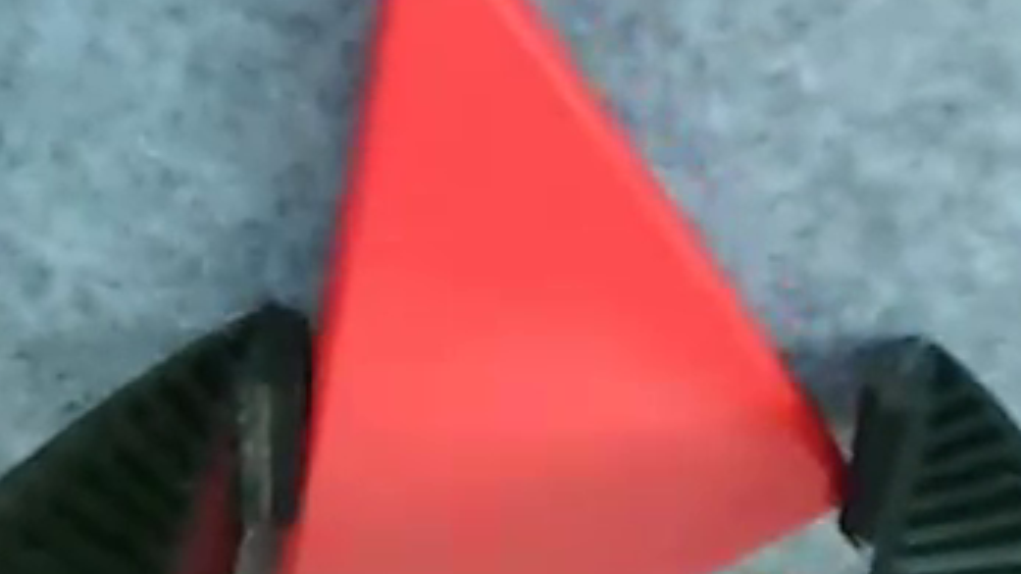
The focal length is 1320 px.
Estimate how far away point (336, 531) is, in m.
0.11
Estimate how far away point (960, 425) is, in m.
0.10
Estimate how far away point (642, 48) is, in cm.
10.5
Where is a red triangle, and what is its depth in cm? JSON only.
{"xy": [566, 431], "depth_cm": 10.9}
